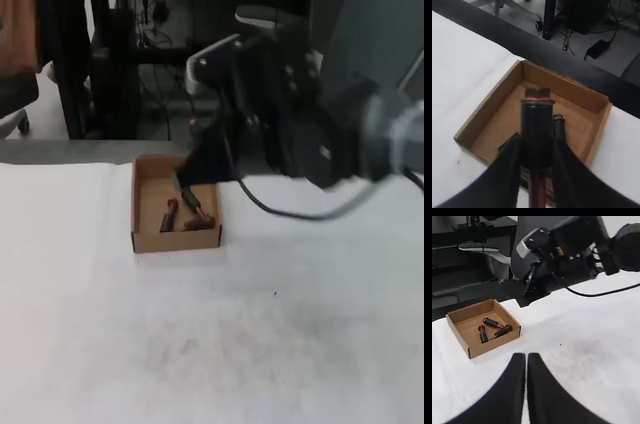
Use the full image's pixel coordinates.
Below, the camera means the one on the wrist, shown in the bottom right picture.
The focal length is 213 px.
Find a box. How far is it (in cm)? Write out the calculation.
Pixel: (493, 344)
Opposite edges: (456, 337), (509, 313)
Apparent size = sqrt((509 - 456)^2 + (337 - 313)^2) = 58 px
Real size ≈ 15.9 cm
Distance = focal length * real size / apparent size = 213 * 15.9 / 58 = 58.4 cm
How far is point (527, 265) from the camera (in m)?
1.293
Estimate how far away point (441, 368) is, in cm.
50.2
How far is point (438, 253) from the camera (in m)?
2.653
